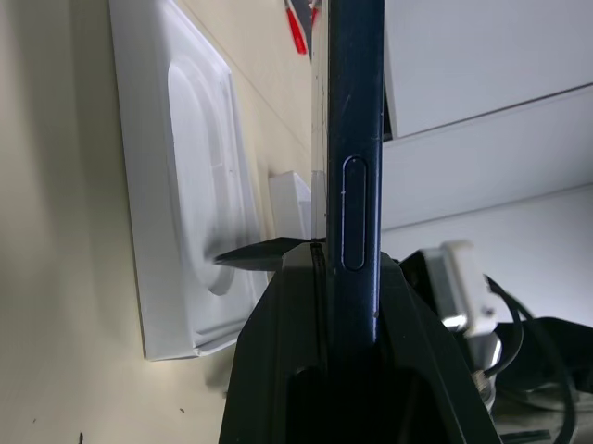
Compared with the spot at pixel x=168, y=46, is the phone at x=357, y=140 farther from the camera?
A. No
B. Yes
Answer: A. No
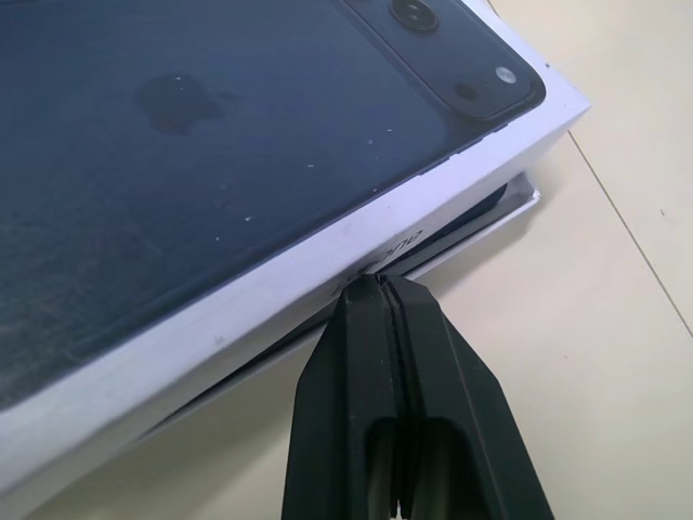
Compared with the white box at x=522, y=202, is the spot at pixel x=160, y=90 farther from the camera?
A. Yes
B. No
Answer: B. No
